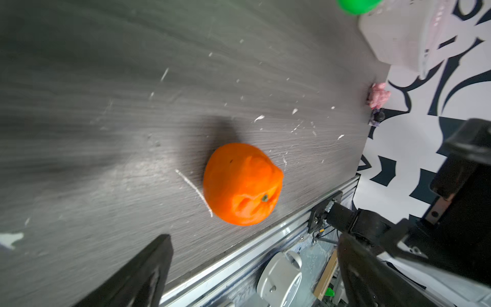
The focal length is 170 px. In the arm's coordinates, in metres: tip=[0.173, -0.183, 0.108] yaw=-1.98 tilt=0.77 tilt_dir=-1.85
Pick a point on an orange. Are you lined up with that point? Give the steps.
Orange: at (243, 184)
Where the gripper would land if lowered straight down: (178, 176)
Gap right in the picture: about 0.029 m
Gap up in the picture: about 0.006 m, ignoring height (the point only appears below the landing spot because of the viewpoint)
Picture right, in the arm's axes = (cos(yaw), sin(yaw)) = (cos(-1.98), sin(-1.98)) = (-0.398, -0.917)
Picture up, in the arm's axes = (-sin(yaw), cos(yaw)) = (0.917, -0.398)
Move = gap right * picture right + gap up * picture up = 0.029 * (-0.398, -0.917) + 0.006 * (0.917, -0.398) = (-0.006, -0.029) m
New position = tip + move = (0.173, -0.183) + (-0.006, -0.029) = (0.167, -0.212) m
Length of the move = sqrt((-0.006)^2 + (-0.029)^2) = 0.030 m
Lined up (within 0.02 m)? 0.030 >= 0.02, so no
